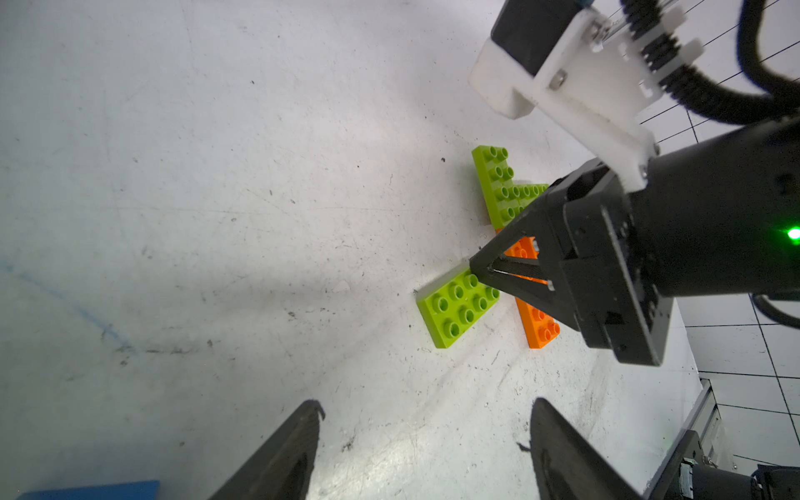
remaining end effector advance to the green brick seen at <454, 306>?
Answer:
roughly 3.3 inches
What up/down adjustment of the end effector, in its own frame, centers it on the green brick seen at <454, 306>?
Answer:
down 0.9 inches
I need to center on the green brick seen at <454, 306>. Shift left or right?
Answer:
right
